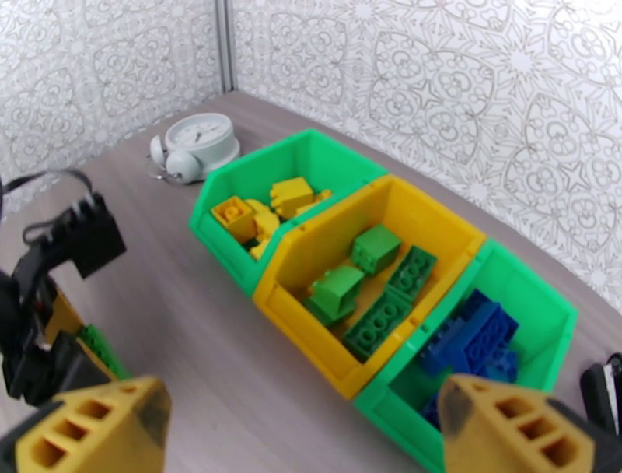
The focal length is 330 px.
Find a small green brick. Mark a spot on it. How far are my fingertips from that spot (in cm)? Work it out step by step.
Where the fingertips would meet: pixel (316, 400), depth ≈ 9.0 cm
Small green brick: pixel (376, 247), depth ≈ 31.2 cm
Forward = object depth − fingertip depth = 31.2 − 9.0 = 22.2 cm
Right of the fingertips ≈ 6.3 cm
Down from the fingertips ≈ -4.1 cm
Straight-line distance = √(forward² + right² + down²) = √(22.2² + 6.3² + (-4.1)²) = 23.4 cm
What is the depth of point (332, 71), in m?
0.51
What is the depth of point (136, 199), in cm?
41.0
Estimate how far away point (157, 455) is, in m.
0.07
